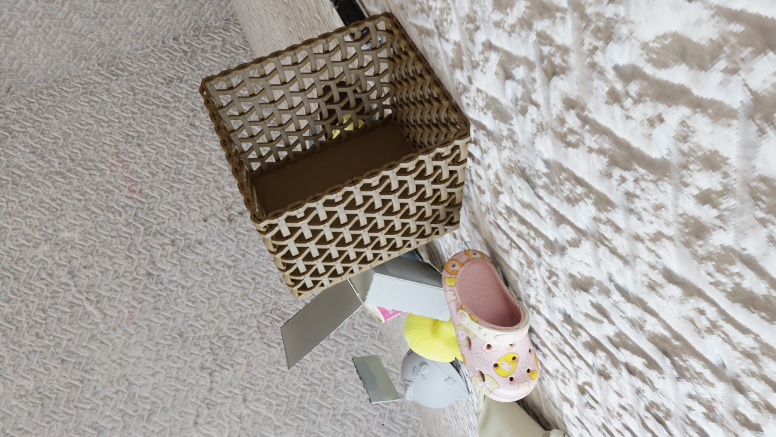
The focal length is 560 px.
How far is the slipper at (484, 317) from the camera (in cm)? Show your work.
Edge pixels: (472, 249), (512, 401)
Actual size across the line of sight ≈ 19.2 cm
Size in the image = √((512 − 472)² + (401 − 249)²) = 157 px
Distance from the camera = focal length × actual size ÷ size in the image = 560 × 19.2 ÷ 157 = 68.5 cm
